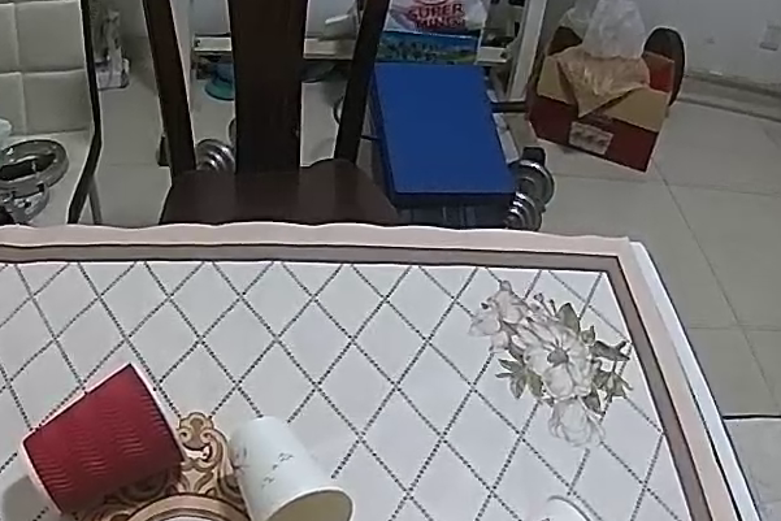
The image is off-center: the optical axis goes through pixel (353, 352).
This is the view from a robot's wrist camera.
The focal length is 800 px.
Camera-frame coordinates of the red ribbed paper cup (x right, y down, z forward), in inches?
(-6.7, 2.2, 22.1)
